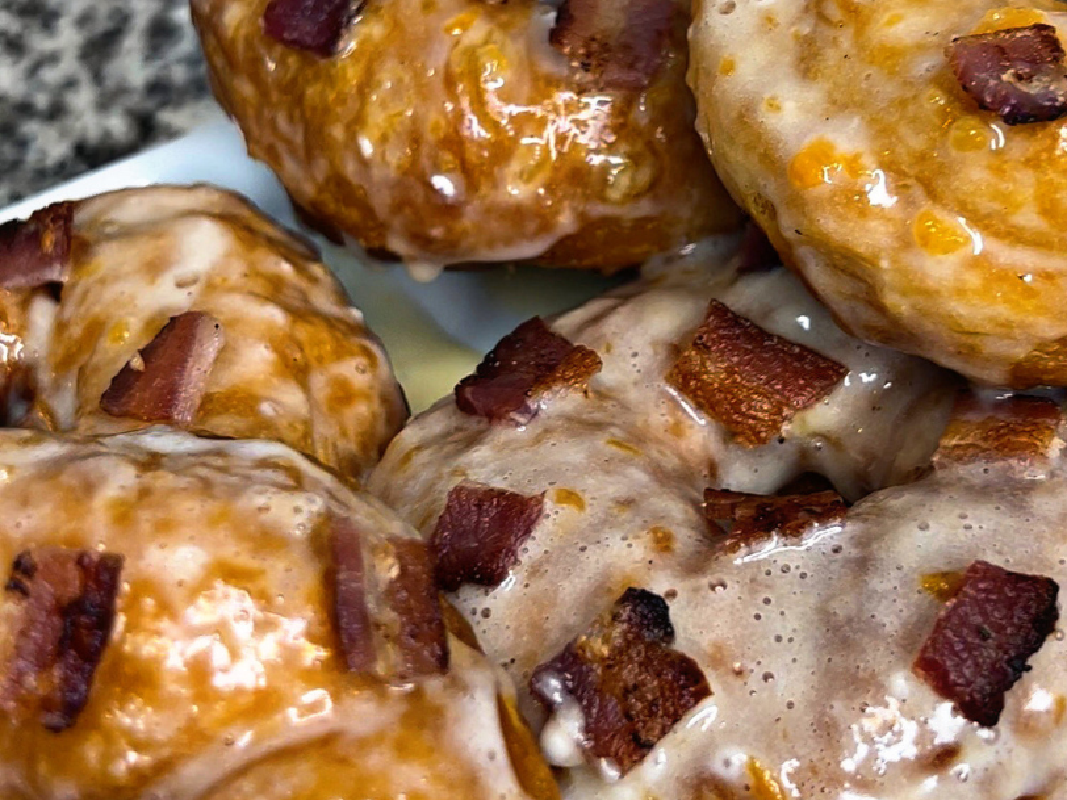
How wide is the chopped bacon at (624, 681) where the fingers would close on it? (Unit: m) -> Somewhere near 0.016m.
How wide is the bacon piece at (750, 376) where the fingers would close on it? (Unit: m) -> Somewhere near 0.012m.
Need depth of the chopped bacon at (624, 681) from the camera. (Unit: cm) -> Somewhere near 20.2cm.
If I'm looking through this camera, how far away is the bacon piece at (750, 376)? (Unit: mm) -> Maybe 229mm.
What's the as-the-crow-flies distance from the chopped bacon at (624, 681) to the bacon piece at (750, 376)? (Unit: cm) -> 4.3cm or so.
